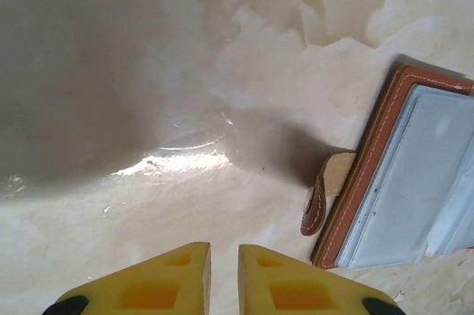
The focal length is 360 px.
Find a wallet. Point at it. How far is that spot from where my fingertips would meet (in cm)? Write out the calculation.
Where the fingertips would meet: pixel (225, 260), depth: about 9.4 cm
Wallet: pixel (424, 186), depth: about 17.6 cm
Ahead = object depth - fingertip depth = 17.6 - 9.4 = 8.2 cm
Right of the fingertips: about 10.0 cm
Down from the fingertips: about -0.6 cm
Straight-line distance = sqrt(ahead^2 + right^2 + down^2) = sqrt(8.2^2 + 10.0^2 + (-0.6)^2) = 12.9 cm
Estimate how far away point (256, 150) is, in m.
0.13
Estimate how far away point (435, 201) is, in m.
0.19
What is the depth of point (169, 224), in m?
0.13
